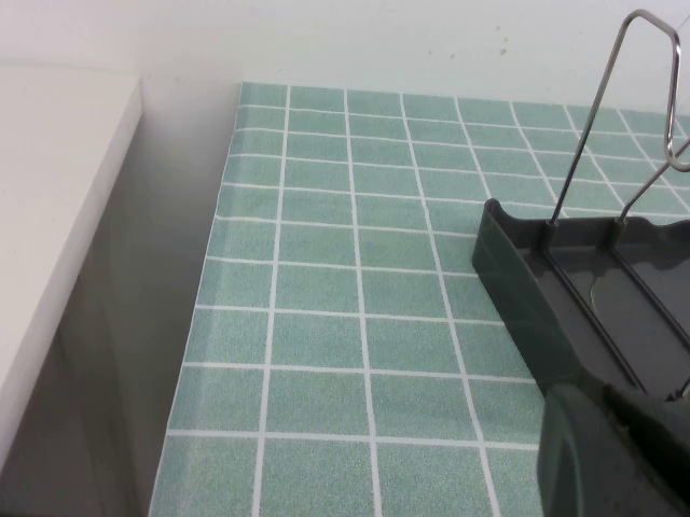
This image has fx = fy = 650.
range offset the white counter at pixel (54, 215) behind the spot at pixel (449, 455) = 13 cm
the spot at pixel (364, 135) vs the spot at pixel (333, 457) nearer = The spot at pixel (333, 457)
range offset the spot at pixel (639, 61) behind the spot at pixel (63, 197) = 15 cm
